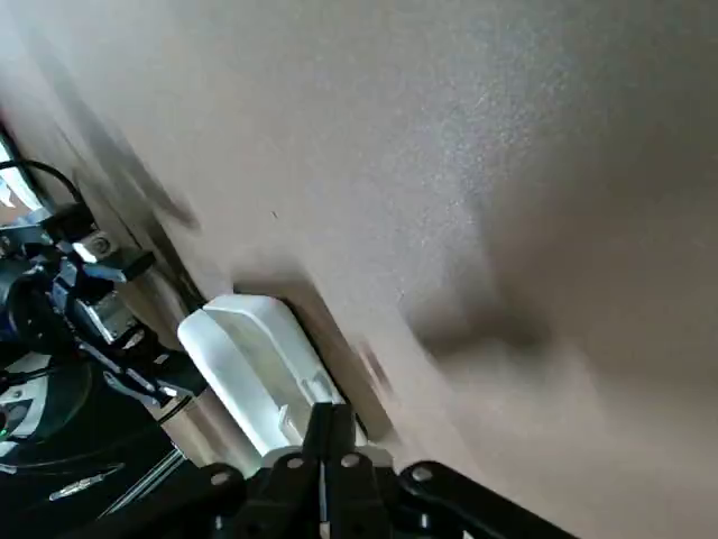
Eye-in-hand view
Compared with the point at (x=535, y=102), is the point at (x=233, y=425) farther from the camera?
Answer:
Yep
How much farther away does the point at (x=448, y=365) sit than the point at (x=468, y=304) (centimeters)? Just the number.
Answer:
2.4
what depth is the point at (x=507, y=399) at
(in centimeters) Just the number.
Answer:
14.0
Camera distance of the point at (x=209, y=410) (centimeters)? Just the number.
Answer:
54.2
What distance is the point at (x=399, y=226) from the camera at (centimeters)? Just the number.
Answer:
12.8
